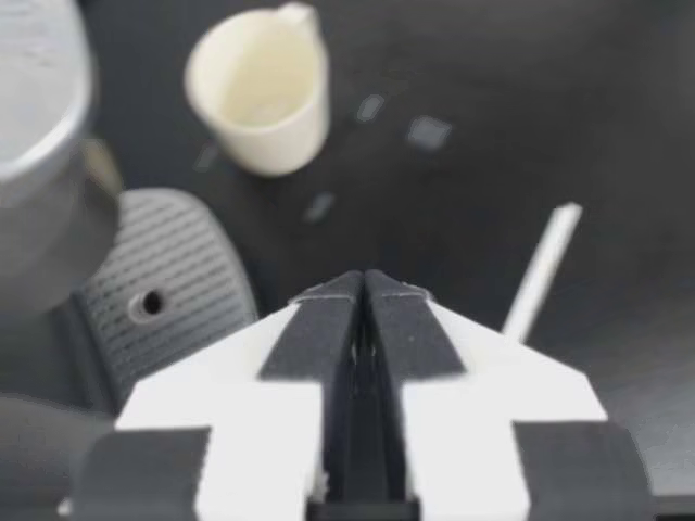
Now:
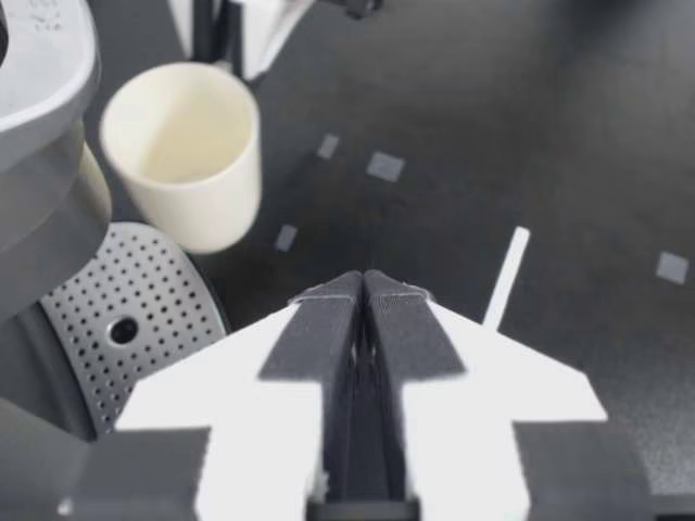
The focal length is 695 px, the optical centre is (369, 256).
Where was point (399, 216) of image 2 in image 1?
[437, 188]
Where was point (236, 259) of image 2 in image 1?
[267, 229]
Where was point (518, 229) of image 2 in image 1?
[563, 207]
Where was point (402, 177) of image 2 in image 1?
[446, 143]
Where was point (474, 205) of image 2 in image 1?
[517, 179]
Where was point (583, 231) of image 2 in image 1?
[633, 212]
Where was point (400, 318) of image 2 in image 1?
on the gripper
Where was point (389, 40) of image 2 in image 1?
out of view
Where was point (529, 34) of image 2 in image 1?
out of view
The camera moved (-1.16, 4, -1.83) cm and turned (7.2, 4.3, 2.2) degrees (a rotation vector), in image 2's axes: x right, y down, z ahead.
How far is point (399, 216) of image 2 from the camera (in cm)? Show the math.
Match in image 1: (437, 188)
Lens distortion: small
Without the rotation = (437, 188) rotated by (-7.2, -4.3, -2.2) degrees = (383, 274)
Parallax in y = 274 − 216 = 58 px
Pixels from centre = 274 − 256 = 18 px
Depth = (focal length × move down − pixels from centre × move ahead) ÷ parallax = (695 × 4 − 18 × (-1.83)) ÷ 58 = (2780 − (-32.94)) ÷ 58 = 2812.94 ÷ 58 = 48.5 cm
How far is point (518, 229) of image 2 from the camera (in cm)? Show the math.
Match in image 1: (563, 207)
Lens distortion: small
Without the rotation = (563, 207) rotated by (-7.2, -4.3, -2.2) degrees = (507, 288)
Parallax in y = 288 − 229 = 59 px
Pixels from centre = 288 − 256 = 32 px
Depth = (focal length × move down − pixels from centre × move ahead) ÷ parallax = (695 × 4 − 32 × (-1.83)) ÷ 59 = (2780 − (-58.56)) ÷ 59 = 2838.56 ÷ 59 = 48.1 cm
